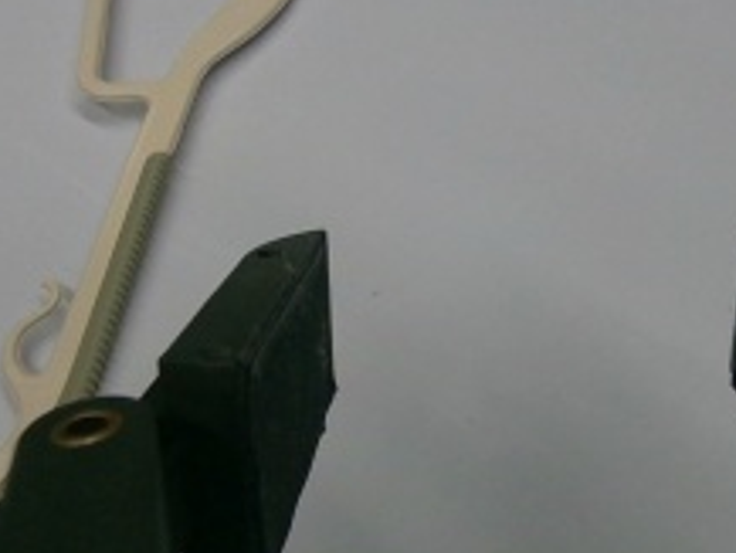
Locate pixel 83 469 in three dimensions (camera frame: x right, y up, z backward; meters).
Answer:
(-0.023, -0.016, -0.067)

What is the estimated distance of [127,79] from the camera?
24.1cm

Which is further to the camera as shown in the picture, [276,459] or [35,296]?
[35,296]

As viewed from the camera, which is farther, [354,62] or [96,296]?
[354,62]

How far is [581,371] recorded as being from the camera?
0.602ft

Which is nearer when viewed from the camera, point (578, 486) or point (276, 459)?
point (276, 459)

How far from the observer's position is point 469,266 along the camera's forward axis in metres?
0.201

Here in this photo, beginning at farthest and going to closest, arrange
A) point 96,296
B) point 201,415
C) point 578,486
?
point 96,296 > point 578,486 > point 201,415

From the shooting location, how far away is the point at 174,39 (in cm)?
24.9

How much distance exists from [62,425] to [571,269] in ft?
0.500

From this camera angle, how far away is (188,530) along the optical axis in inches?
3.03

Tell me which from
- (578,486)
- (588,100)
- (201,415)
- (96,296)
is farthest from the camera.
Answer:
(588,100)

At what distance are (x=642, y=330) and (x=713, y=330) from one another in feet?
0.064

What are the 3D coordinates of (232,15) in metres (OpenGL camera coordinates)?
(-0.045, 0.088, -0.251)

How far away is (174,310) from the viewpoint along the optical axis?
0.199m

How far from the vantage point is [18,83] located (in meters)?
0.241

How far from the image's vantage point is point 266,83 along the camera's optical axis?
0.781 ft

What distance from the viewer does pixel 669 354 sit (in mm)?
184

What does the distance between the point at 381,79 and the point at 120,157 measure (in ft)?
0.269

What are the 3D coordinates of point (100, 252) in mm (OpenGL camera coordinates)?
(-69, 7, -206)

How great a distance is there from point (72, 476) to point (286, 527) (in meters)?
0.026

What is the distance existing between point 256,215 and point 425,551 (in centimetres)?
10.1

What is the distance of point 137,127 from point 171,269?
5.3 cm
